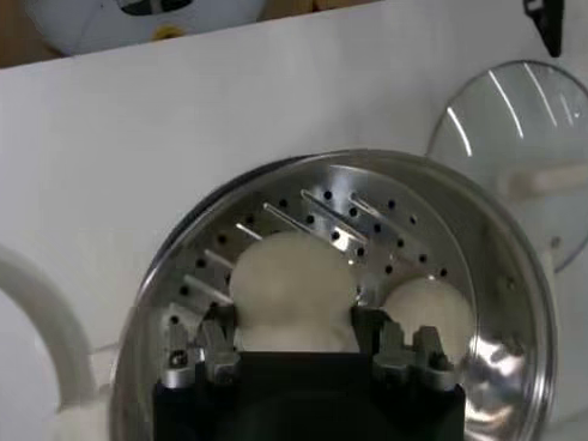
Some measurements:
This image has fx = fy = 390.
depth from camera for the point at [170, 49]
Use millimetres. Reply in plain English. Answer: The depth is 400 millimeters.
What's the front-to-back distance from the point at [153, 116] to the cover at [535, 150], relative to the camera, in millimetres? Reply in plain English. Answer: Around 121 millimeters deeper.
For this image, determine the depth of the point at [447, 56]. Use millimetres. Reply in plain English. Answer: 484 millimeters or so.
